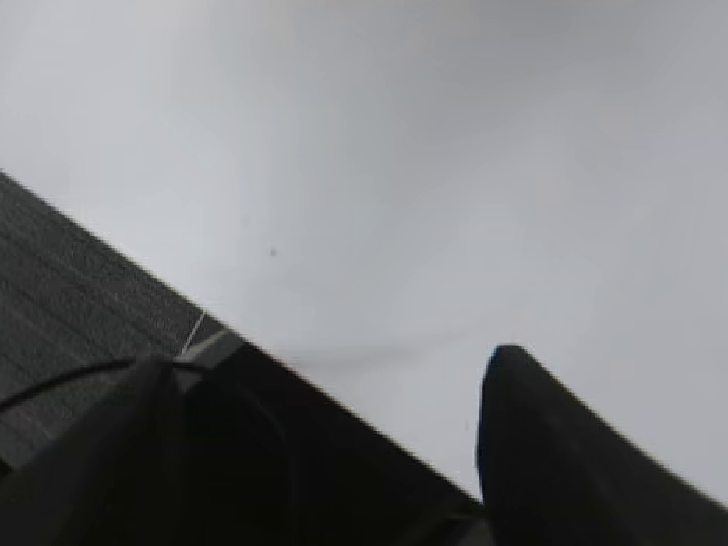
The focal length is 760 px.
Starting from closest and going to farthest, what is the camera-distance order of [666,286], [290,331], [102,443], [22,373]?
[102,443]
[666,286]
[290,331]
[22,373]

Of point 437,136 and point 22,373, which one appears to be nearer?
point 437,136

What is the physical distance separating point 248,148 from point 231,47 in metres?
0.040

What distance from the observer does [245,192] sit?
0.965ft

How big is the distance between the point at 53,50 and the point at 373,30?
150 mm

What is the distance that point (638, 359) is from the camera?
0.241m

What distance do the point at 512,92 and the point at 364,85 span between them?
0.176 ft

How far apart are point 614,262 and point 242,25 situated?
163 millimetres

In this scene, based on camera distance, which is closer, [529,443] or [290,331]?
[529,443]

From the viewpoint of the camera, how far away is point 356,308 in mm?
278

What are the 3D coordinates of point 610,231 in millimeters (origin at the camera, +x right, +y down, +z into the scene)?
(77, -13, 242)

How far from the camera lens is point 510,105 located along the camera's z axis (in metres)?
0.253

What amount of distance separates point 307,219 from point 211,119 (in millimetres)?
58

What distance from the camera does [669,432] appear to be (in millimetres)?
239

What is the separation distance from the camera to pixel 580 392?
0.248 m

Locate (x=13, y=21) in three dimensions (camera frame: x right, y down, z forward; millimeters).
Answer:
(-157, -113, 337)

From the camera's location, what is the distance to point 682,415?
237 millimetres

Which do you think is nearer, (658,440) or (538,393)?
(538,393)

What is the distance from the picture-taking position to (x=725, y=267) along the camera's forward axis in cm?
23.1

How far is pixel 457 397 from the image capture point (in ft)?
0.866

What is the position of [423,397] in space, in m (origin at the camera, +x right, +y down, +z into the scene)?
(0.021, 0.043, 0.269)

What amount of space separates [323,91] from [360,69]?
16 mm

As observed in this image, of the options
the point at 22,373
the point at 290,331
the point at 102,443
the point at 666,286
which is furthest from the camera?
the point at 22,373
